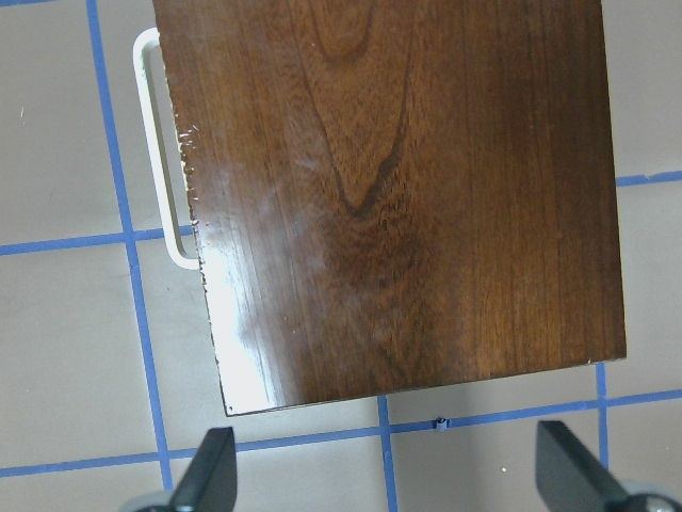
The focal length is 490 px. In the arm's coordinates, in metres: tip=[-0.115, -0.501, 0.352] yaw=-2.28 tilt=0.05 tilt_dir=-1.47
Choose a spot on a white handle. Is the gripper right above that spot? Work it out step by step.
White handle: pixel (147, 40)
Spot straight below the gripper: (357, 332)
Gap right in the image ≈ -0.136 m
Gap up in the image ≈ 0.193 m
Image right, in the arm's axes = (cos(yaw), sin(yaw)) = (cos(-2.28), sin(-2.28)) = (-0.651, -0.759)
Image up, in the arm's axes = (-sin(yaw), cos(yaw)) = (0.759, -0.651)
Move = gap right × image right + gap up × image up = -0.136 × (-0.651, -0.759) + 0.193 × (0.759, -0.651) = (0.235, -0.022) m
Target = tip + move = (-0.115, -0.501) + (0.235, -0.022) = (0.120, -0.523) m
Distance to move = √(0.235² + (-0.022)²) = 0.236 m
Lined up (within 0.02 m)? 0.236 ≥ 0.02, so no
